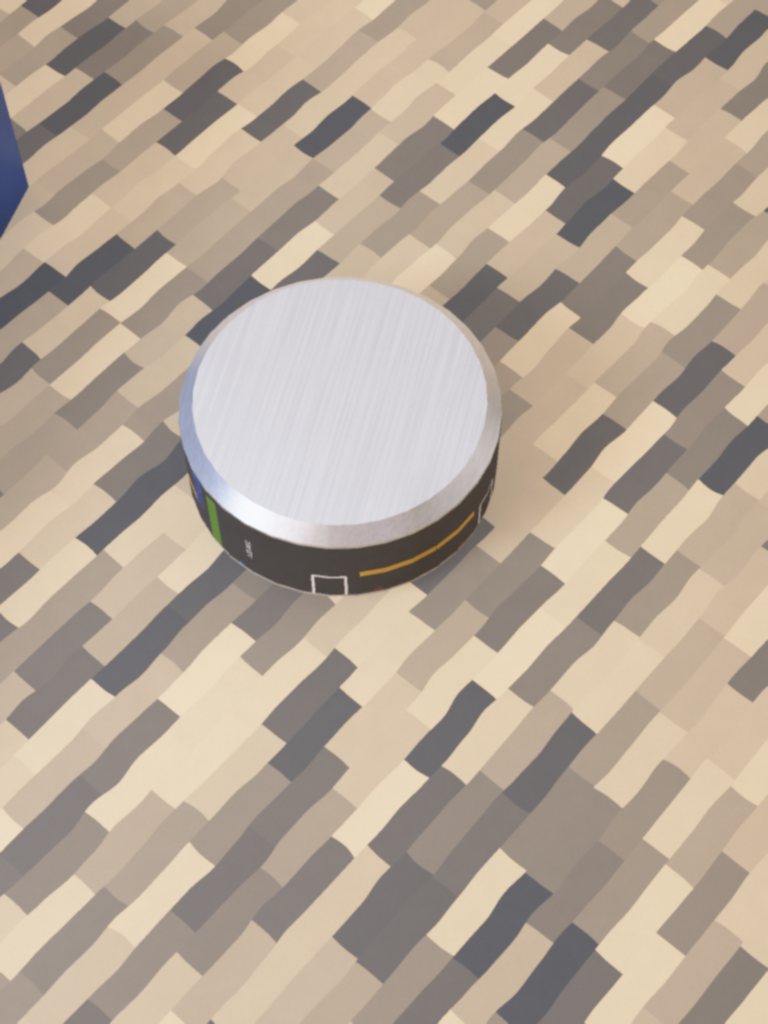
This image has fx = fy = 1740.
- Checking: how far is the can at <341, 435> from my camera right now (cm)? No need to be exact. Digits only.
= 45
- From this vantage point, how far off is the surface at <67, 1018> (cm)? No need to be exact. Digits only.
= 41
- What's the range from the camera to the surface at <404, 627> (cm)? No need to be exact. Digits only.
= 46
